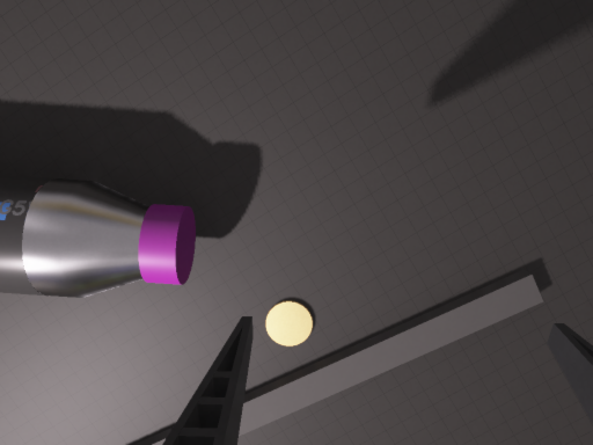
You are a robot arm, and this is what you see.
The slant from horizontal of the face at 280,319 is 0 degrees.
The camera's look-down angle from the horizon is 81 degrees.
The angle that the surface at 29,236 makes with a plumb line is 79 degrees.
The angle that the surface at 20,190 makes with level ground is 57 degrees.
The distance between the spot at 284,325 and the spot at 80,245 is 9.0 centimeters.
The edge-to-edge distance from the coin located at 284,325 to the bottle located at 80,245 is 4.0 centimeters.
